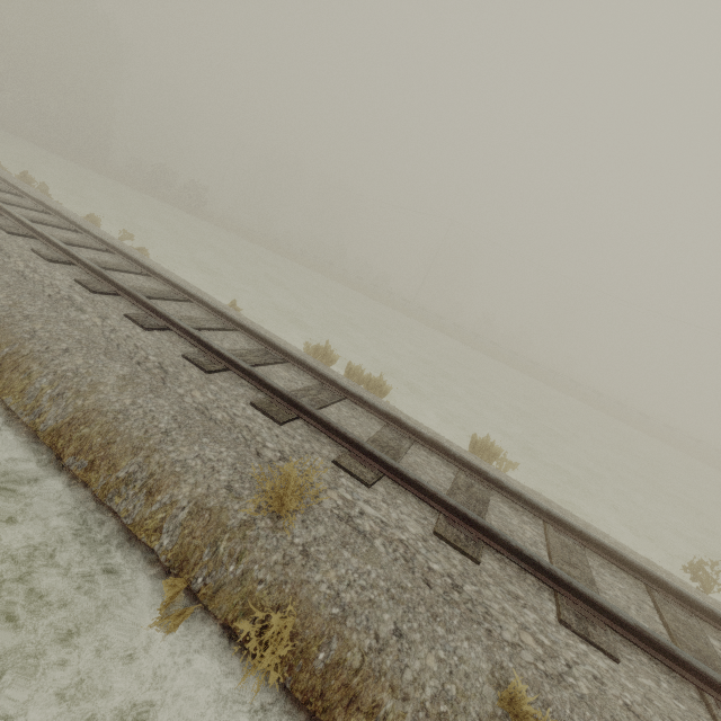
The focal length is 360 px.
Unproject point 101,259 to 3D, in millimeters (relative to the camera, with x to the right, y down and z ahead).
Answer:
(-5651, -2204, 7879)

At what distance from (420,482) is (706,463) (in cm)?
3462

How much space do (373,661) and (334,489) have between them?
64.1 inches

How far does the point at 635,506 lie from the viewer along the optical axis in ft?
40.6

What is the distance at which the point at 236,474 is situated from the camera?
3.80m

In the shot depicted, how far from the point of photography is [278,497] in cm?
341

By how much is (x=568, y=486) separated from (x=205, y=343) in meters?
11.5

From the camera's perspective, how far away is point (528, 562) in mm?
4078

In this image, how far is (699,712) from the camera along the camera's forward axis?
327 centimetres

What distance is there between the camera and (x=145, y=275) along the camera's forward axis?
8.32 meters

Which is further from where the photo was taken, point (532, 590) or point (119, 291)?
point (119, 291)

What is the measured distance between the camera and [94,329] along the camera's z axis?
5312mm

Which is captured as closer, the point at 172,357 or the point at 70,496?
the point at 70,496

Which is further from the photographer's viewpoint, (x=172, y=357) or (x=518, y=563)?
(x=172, y=357)

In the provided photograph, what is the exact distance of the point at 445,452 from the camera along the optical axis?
19.4 feet

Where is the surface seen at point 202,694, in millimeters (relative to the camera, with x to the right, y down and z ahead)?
(-1206, 2544, 2746)

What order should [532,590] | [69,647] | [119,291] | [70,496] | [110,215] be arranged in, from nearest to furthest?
1. [69,647]
2. [70,496]
3. [532,590]
4. [119,291]
5. [110,215]

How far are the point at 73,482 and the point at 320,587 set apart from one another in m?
2.69

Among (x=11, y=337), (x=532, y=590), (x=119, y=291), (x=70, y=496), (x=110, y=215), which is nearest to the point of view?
(x=70, y=496)

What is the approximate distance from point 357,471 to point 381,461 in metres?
0.42

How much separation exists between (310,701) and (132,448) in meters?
2.75
